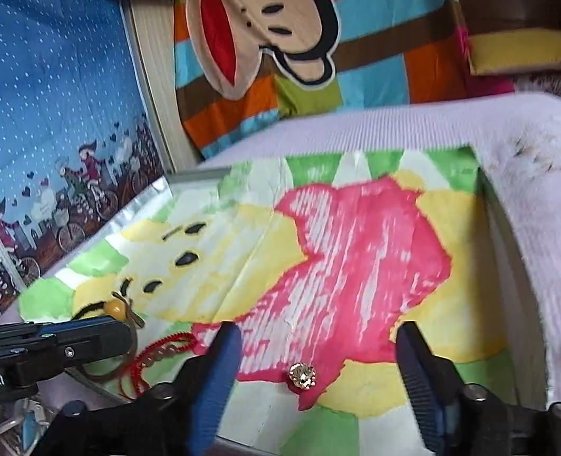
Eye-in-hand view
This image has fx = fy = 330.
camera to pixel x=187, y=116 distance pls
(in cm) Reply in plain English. In camera coordinates, pixel x=187, y=116 has a depth of 136.2 centimetres.
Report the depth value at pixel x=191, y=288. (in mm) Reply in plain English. The camera is separated from pixel x=191, y=288 by 241 millimetres.
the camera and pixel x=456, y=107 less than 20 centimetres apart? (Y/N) N
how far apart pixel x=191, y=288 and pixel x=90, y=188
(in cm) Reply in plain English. A string stretched from pixel x=191, y=288 to pixel x=90, y=188 would measure 87.4 centimetres.
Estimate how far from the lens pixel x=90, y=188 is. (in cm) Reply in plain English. In camera coordinates, pixel x=90, y=188 has a depth of 90.6 centimetres.
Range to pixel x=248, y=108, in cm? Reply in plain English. Measured from the camera, pixel x=248, y=108 is 120.9 centimetres away.
